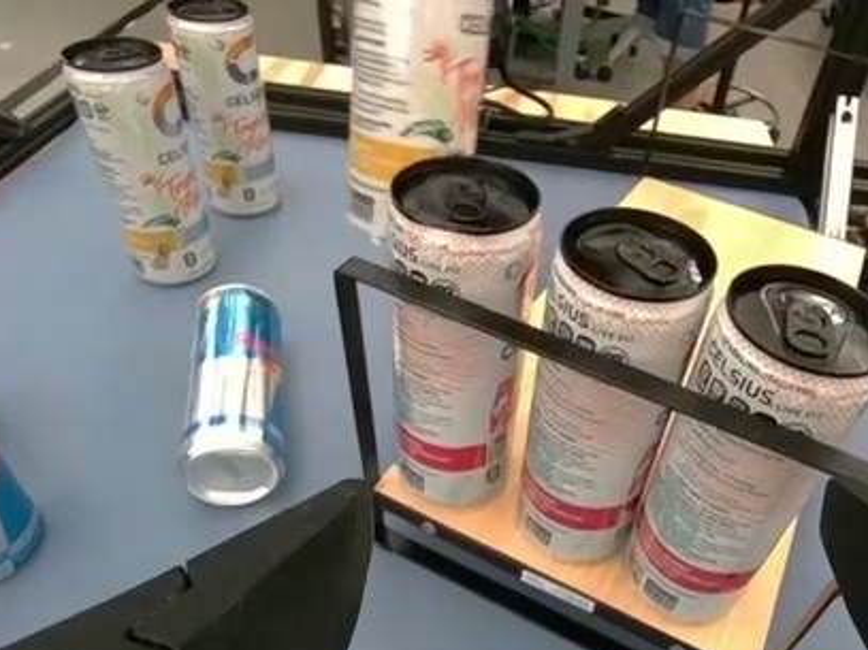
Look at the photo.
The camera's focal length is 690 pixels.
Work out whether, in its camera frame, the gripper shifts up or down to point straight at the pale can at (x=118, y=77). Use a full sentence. Pointing the TCP at the pale can at (x=118, y=77) means moving it in the image up.
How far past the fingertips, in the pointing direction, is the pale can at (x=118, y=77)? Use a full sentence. For the fingertips to be even with the pale can at (x=118, y=77), the arm must advance 32.9 centimetres.
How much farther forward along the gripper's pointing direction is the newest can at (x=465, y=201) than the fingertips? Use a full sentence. Ignoring sideways offset, the newest can at (x=465, y=201) is ahead of the fingertips along the tool axis by 15.6 centimetres.
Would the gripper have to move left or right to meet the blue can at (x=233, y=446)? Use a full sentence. With respect to the fingers, the blue can at (x=233, y=446) is located on the left.
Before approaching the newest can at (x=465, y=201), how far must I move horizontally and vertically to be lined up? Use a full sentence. Centering the claw on the newest can at (x=465, y=201) means moving it 3.6 centimetres to the left and 3.5 centimetres up.
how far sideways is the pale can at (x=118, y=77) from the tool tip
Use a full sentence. Measured left/right from the fingertips, the pale can at (x=118, y=77) sits 24.9 centimetres to the left.
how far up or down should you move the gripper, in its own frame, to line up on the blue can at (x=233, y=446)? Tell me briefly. You'd move 8.8 centimetres down.
